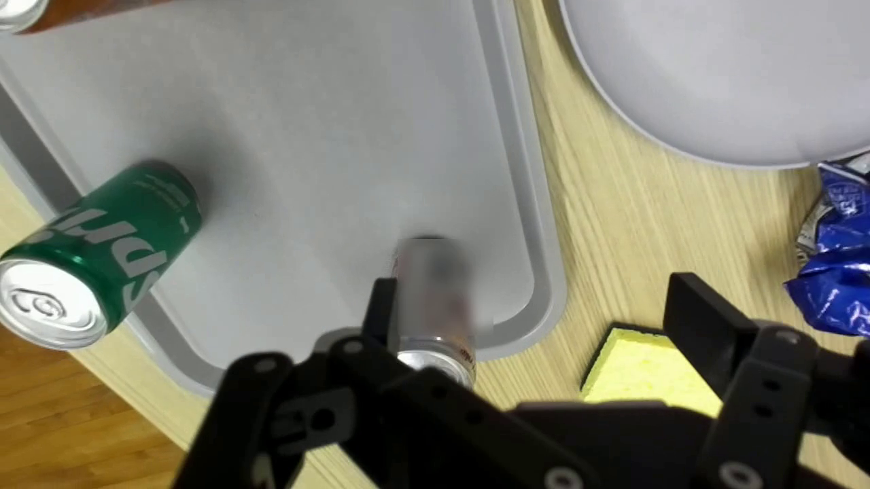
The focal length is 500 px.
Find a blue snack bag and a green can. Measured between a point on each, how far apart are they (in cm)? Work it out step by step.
Blue snack bag: pixel (846, 258), depth ≈ 29.0 cm
Green can: pixel (136, 210), depth ≈ 26.1 cm
Offset across the image ≈ 39.9 cm
Depth offset = 29.0 - 26.1 = 2.9 cm
Straight-line distance = √(offset across the image² + depth offset²) = √(39.9² + 2.9²) = 40.0 cm
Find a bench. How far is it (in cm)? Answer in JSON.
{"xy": [680, 225], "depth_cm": 32.2}
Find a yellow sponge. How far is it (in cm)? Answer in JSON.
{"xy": [643, 373], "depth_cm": 36.4}
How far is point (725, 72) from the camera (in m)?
0.268
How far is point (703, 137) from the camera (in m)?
0.281
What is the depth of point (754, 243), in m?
0.328
